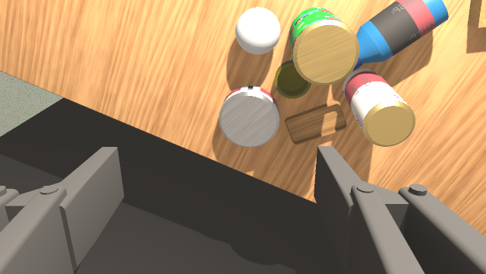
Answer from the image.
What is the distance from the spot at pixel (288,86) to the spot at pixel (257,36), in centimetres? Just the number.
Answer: 10.2
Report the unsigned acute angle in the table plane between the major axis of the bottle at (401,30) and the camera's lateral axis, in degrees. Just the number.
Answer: 39
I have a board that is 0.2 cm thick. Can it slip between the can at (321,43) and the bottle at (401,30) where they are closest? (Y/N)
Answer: Y
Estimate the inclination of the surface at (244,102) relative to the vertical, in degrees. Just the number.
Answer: 90
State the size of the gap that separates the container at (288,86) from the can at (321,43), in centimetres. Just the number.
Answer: 0.6
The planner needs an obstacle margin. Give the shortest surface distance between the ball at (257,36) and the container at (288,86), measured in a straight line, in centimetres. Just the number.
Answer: 2.8
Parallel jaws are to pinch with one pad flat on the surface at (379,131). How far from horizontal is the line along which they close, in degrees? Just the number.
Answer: 90
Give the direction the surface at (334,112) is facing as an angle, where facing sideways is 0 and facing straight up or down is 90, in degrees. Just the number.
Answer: 90
